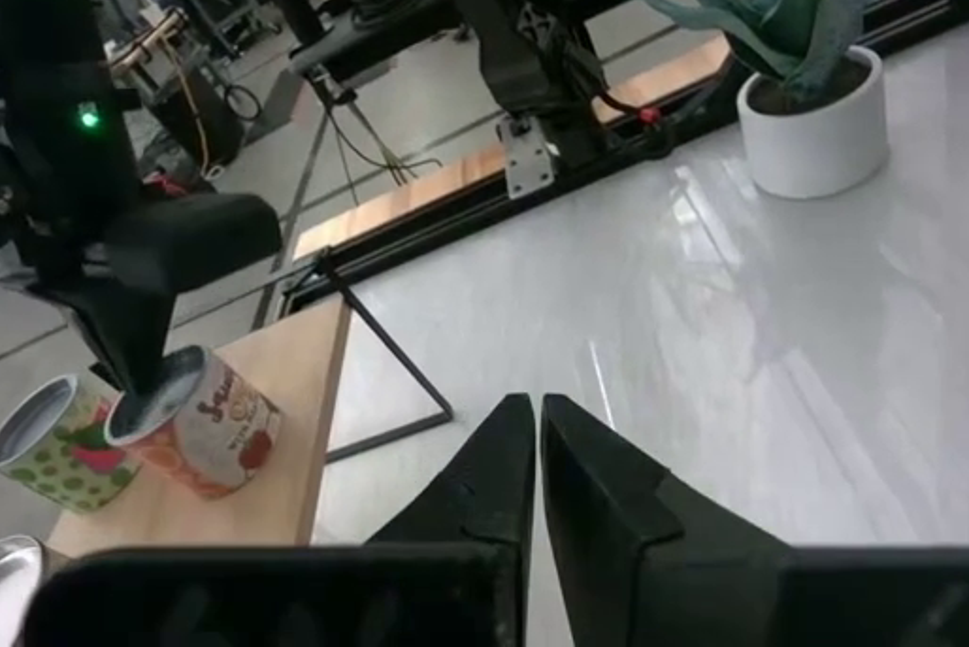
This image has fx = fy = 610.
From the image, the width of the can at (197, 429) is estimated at 6.4 cm.
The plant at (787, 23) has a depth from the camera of 38.1 cm.
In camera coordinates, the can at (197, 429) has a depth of 29.6 cm.
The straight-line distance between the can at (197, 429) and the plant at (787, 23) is 41.7 cm.
